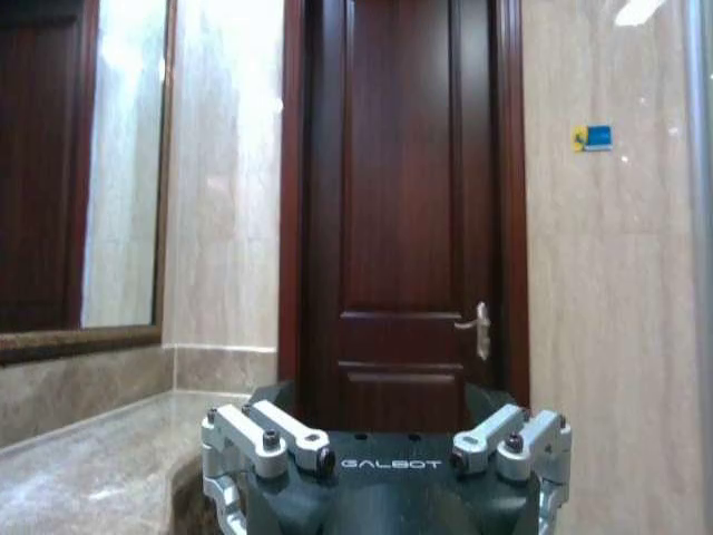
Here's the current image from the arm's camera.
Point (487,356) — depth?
1.2 m
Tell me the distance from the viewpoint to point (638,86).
1.2 m
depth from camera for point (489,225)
1.3 m
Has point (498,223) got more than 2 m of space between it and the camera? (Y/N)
N
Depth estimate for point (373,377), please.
1.3 m
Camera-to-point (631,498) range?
1.1 m
